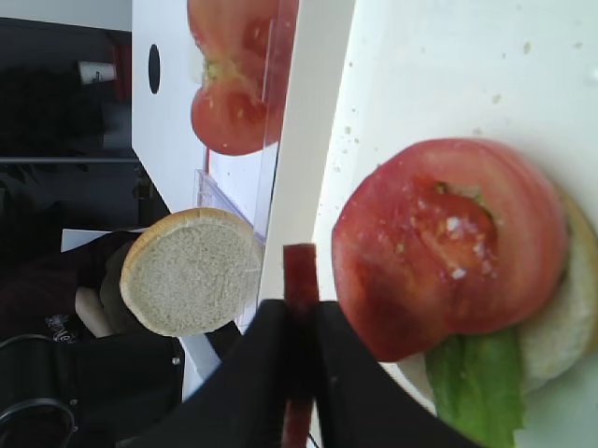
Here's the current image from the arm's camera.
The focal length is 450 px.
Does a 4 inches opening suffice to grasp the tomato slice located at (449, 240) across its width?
Yes.
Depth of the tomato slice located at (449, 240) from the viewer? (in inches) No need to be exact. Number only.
5
